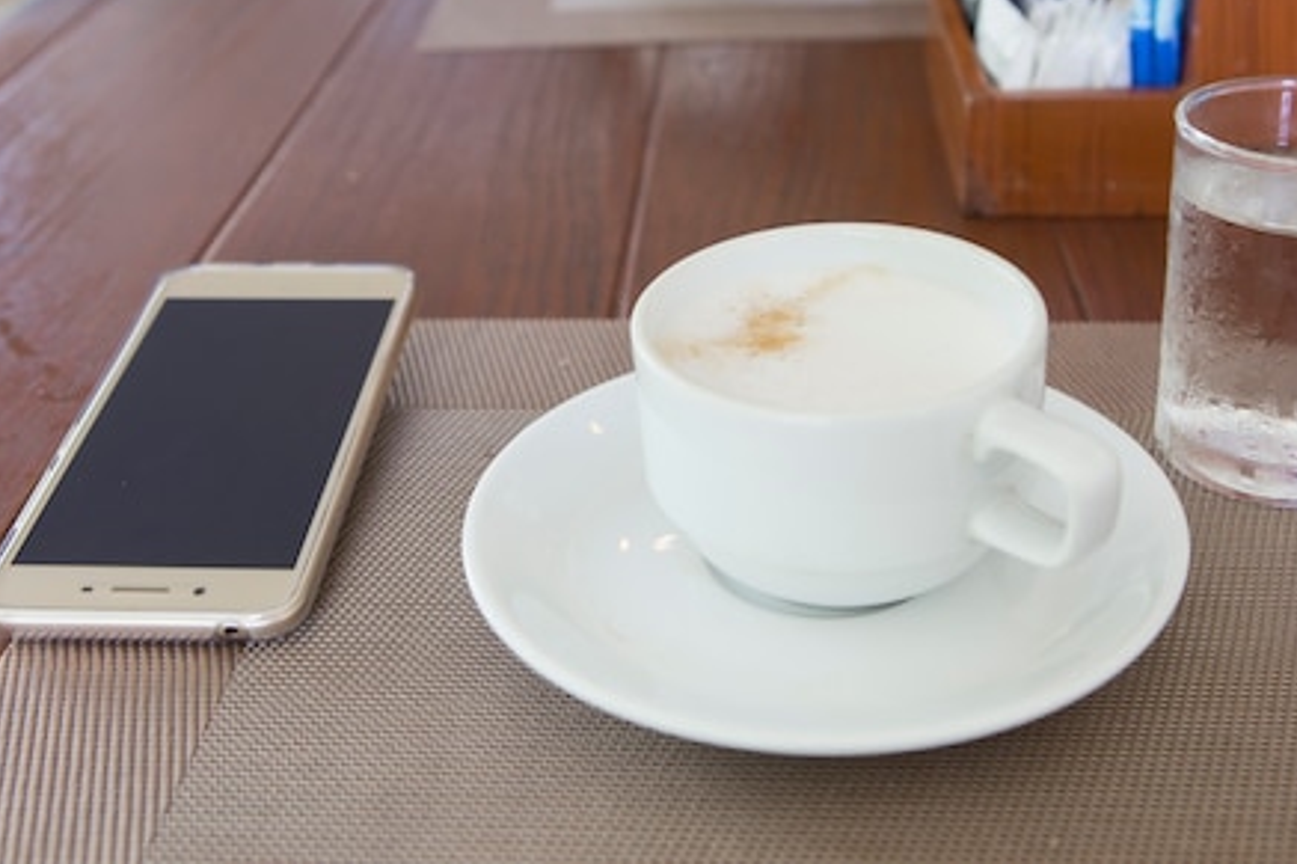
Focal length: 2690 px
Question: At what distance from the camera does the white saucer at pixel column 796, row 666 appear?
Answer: 513mm

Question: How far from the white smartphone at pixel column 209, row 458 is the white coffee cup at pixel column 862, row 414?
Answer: 171mm

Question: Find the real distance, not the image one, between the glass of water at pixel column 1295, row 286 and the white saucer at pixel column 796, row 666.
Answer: 149mm

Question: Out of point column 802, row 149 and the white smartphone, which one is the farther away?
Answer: Point column 802, row 149

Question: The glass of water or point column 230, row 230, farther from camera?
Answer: Point column 230, row 230

